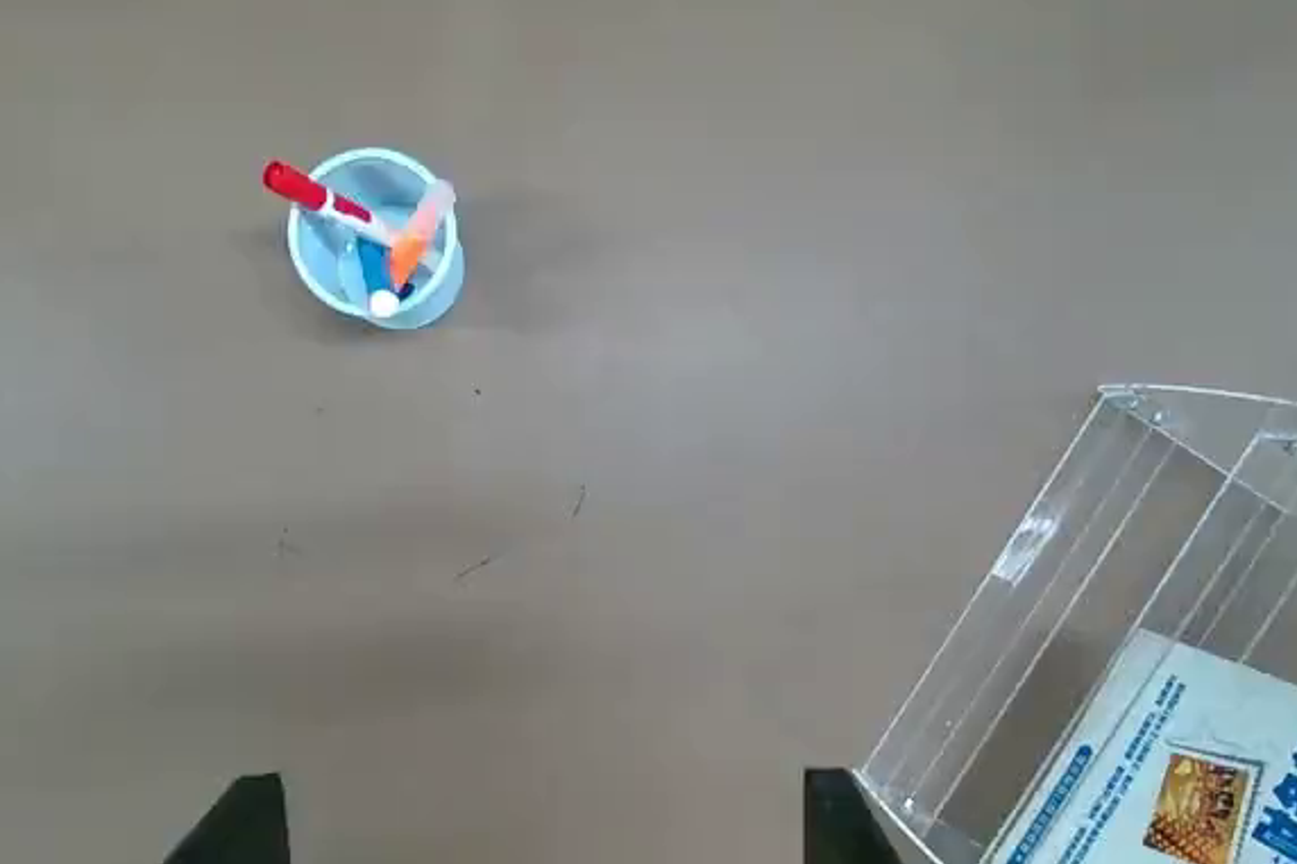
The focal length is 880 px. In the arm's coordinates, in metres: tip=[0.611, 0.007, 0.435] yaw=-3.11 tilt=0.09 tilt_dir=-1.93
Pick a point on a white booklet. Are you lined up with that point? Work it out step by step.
White booklet: pixel (1175, 815)
Going straight down, the gripper lands at: (570, 528)
Offset right in the image ~ 0.307 m
Offset up in the image ~ -0.134 m
Image right, in the arm's axes = (cos(yaw), sin(yaw)) = (cos(-3.11), sin(-3.11)) = (-1.000, -0.032)
Image up, in the arm's axes = (-sin(yaw), cos(yaw)) = (0.032, -1.000)
Move = offset right * image right + offset up * image up = 0.307 * (-1.000, -0.032) + (-0.134) * (0.032, -1.000) = (-0.311, 0.124) m
Target = tip + move = (0.611, 0.007) + (-0.311, 0.124) = (0.300, 0.131) m
Length of the move = sqrt((-0.311)**2 + 0.124**2) = 0.335 m
Lined up (within 0.02 m)? 0.335 >= 0.02, so no
